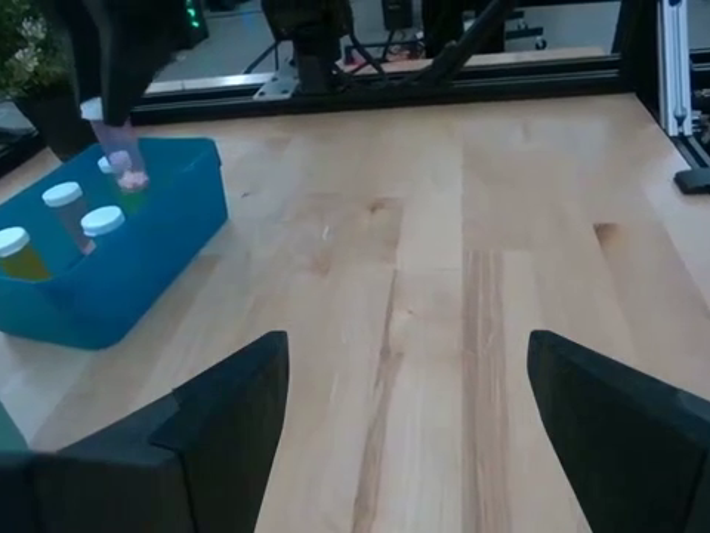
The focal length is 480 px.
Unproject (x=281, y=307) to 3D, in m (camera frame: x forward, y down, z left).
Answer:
(0.322, 0.027, 0.049)

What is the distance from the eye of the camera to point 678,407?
0.219ft

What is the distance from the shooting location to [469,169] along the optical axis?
431 millimetres

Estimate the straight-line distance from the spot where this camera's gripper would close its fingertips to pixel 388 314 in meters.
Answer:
0.19

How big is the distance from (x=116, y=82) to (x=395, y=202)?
0.719 feet

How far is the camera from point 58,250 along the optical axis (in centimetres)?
39.0

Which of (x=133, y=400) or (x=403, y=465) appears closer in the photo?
(x=403, y=465)

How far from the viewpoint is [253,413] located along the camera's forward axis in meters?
0.08

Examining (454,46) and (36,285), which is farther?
(454,46)

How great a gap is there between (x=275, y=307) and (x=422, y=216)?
0.459ft

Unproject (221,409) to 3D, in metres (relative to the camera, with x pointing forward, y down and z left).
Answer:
(0.071, 0.021, 0.020)

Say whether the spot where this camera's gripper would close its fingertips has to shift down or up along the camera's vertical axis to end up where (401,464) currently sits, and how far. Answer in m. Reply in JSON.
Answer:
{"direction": "down", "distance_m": 0.073}

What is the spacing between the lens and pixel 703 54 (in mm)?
510

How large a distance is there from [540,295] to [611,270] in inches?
2.10

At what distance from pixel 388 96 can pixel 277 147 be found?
5.80 inches

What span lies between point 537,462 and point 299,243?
0.23 metres

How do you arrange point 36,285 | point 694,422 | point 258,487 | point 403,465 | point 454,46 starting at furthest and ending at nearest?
point 454,46 > point 36,285 > point 403,465 > point 258,487 > point 694,422

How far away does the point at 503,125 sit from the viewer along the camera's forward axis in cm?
49.6

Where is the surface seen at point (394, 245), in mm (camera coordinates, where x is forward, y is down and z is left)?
(360, -16, -30)

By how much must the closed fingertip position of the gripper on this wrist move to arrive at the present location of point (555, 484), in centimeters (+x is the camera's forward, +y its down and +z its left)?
(9.6, 7.5, -7.5)

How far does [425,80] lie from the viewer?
0.55 m

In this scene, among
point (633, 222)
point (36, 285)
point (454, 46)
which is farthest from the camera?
point (454, 46)

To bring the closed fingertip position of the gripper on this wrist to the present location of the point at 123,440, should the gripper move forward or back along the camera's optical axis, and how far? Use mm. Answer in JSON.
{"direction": "back", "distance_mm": 48}

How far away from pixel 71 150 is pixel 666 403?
2.122 feet

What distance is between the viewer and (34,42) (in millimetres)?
465

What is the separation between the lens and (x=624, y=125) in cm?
45.8

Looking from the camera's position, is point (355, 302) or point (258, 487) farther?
point (355, 302)
